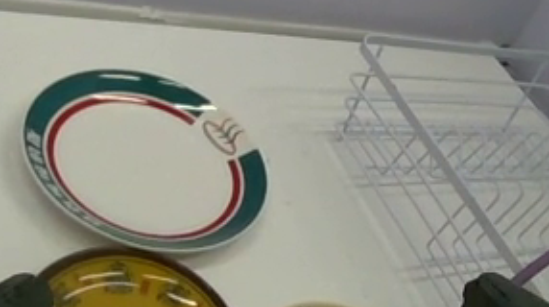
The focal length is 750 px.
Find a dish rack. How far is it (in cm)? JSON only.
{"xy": [486, 152], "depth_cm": 85.2}
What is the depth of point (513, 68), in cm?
108.3
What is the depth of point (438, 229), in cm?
71.6
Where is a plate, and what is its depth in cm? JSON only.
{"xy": [133, 152], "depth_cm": 61.2}
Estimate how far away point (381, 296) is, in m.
0.622
